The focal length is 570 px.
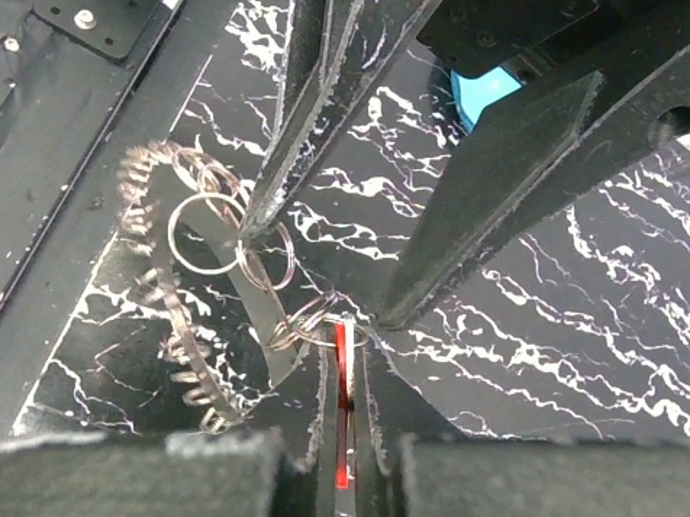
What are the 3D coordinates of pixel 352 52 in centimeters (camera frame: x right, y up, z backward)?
(0.2, 4.0, -10.9)

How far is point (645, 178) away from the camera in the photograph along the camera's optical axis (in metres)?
0.720

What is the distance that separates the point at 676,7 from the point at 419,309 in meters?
0.085

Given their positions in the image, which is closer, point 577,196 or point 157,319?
point 577,196

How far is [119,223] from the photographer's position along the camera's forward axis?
1.351 feet

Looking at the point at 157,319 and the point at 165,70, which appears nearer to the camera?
the point at 157,319

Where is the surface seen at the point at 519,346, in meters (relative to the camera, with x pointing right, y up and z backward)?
(0.173, -0.088, -0.558)

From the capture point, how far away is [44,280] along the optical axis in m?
0.384

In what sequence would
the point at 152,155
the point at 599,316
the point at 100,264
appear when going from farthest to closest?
the point at 599,316 > the point at 152,155 > the point at 100,264

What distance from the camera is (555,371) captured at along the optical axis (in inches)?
22.59

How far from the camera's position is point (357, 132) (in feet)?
1.722

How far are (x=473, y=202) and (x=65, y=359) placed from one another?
0.329m

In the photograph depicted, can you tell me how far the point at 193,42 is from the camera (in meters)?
0.472

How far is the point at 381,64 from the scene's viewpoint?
0.364 feet

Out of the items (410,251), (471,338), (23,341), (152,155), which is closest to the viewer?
(410,251)

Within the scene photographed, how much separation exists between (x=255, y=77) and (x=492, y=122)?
370 mm

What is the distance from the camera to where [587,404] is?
58.4cm

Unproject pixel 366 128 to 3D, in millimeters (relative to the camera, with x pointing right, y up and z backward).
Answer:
(20, 121, -531)

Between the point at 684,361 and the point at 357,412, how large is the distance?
28.47 inches

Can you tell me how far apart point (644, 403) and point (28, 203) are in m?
0.633

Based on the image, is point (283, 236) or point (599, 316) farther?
point (599, 316)

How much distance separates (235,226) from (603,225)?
0.444m

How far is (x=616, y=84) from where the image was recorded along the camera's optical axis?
117mm
